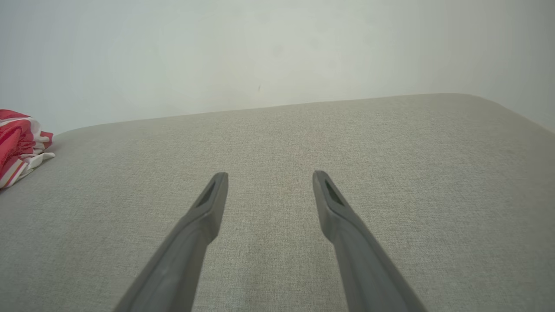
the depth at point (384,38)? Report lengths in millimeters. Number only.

500

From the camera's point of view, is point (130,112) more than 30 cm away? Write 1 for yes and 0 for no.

1

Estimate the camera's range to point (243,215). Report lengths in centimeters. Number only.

21.5

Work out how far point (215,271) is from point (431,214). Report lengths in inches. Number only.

7.8

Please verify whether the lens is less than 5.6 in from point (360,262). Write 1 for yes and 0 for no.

1

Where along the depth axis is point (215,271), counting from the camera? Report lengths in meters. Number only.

0.180

